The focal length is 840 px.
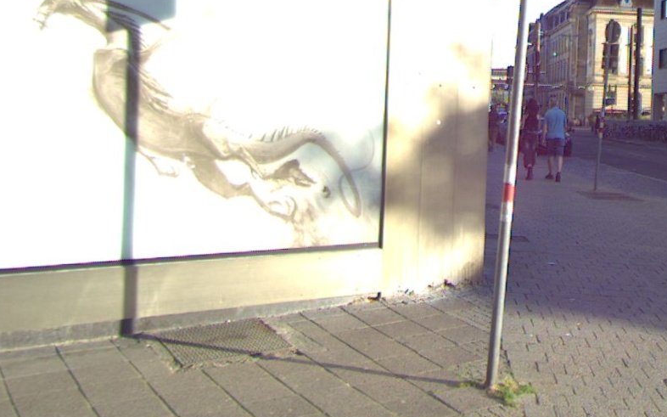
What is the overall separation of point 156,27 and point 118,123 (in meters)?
0.60

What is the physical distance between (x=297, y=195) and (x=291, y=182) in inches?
3.9

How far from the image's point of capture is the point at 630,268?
7.48 metres

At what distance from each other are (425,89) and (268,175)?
1.30 metres

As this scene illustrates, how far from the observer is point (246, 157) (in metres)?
5.69

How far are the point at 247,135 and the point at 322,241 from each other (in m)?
0.90

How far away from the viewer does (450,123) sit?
251 inches

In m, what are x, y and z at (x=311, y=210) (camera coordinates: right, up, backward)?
(-0.13, -0.01, -5.97)

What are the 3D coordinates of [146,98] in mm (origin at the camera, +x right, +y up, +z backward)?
(-1105, 652, -5369)

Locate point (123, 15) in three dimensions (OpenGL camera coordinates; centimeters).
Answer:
(-123, 112, -527)

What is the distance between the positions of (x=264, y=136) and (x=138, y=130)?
0.81m

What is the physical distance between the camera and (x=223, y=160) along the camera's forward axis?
565cm

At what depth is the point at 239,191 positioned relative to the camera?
5737mm

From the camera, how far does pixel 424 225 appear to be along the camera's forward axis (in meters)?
6.33

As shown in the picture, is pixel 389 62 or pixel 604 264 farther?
pixel 604 264

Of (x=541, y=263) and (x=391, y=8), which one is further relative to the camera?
(x=541, y=263)

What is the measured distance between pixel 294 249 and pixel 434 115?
142cm

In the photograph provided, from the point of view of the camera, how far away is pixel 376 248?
20.5 feet

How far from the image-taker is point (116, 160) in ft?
17.8

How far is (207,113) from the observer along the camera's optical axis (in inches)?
219

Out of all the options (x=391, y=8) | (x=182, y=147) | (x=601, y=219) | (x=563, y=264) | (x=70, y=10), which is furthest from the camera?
(x=601, y=219)

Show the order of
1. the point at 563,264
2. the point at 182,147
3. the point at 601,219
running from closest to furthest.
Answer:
the point at 182,147, the point at 563,264, the point at 601,219

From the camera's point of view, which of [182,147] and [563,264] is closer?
[182,147]
